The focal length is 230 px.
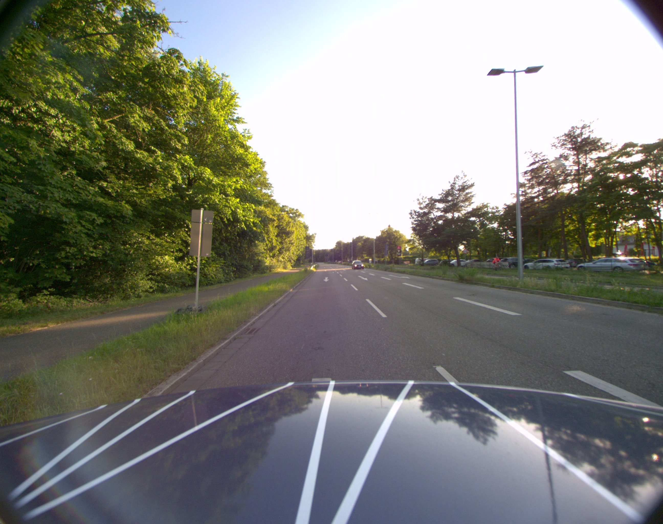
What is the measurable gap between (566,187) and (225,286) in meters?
56.5

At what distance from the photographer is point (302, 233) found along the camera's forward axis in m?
63.0

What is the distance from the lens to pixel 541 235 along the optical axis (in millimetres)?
44576

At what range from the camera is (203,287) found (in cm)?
1431

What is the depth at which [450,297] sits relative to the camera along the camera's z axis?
958 cm

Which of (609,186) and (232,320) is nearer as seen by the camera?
(232,320)

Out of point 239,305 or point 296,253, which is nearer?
point 239,305

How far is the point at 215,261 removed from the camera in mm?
15163

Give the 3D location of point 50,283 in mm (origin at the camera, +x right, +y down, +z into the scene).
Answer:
(-8790, 603, 7258)

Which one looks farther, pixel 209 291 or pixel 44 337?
pixel 209 291

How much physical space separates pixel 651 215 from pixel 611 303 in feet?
118

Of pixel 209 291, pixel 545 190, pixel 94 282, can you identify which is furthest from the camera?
pixel 545 190

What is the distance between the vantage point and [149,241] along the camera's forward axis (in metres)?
9.94

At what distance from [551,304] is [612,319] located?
210cm

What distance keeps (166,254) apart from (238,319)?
278 inches

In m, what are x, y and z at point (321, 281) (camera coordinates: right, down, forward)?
(-0.93, 1.40, 19.73)

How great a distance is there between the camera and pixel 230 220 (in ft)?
48.1

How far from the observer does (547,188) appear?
35.8 meters

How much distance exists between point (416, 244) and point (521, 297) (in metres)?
45.9

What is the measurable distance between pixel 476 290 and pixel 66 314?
618 inches

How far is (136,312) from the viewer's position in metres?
7.52

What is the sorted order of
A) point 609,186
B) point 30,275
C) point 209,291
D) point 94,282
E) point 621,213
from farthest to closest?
point 609,186
point 621,213
point 209,291
point 94,282
point 30,275

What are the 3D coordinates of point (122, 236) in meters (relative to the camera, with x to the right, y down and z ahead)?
(-7.98, -1.06, 8.83)
